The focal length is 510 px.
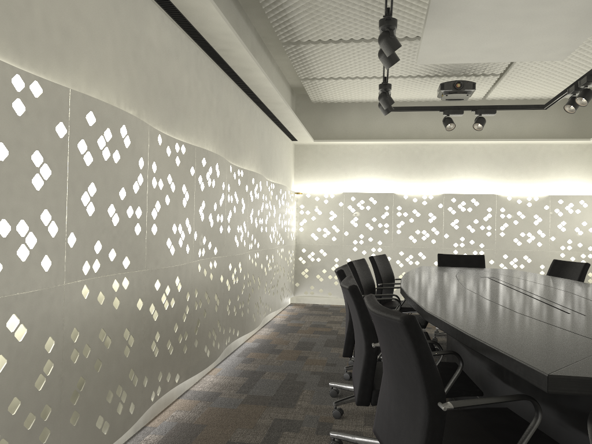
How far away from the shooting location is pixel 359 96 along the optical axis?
19.5 ft

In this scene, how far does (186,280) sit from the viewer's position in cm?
275

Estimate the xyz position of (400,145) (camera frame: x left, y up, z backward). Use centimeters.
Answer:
(-130, 95, -635)

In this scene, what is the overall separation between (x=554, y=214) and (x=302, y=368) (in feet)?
13.0

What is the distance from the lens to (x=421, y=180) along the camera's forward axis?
20.7 feet

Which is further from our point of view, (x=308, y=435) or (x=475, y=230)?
(x=475, y=230)

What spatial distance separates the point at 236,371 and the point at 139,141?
1.83 m

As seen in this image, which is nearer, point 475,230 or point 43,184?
point 43,184

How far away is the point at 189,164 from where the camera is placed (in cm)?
281

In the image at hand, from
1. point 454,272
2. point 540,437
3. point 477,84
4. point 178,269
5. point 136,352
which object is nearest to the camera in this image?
point 540,437

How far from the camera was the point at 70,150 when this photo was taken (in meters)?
1.71

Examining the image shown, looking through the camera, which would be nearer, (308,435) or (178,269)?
(308,435)

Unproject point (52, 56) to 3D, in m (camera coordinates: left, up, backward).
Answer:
(0.81, 0.55, -1.71)

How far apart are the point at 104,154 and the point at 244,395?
160 centimetres

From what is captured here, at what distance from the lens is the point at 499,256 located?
6.01 metres

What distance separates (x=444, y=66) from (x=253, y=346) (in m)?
3.05

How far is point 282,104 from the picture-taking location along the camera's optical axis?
441 cm

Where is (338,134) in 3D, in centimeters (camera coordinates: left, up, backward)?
(-54, 111, -648)

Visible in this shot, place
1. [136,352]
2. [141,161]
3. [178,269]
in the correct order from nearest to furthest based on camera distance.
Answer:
[136,352], [141,161], [178,269]

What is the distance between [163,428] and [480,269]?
2810 mm

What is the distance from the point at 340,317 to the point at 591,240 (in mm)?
3030

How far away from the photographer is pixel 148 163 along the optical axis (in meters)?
2.29

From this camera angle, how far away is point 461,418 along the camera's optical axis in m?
1.59
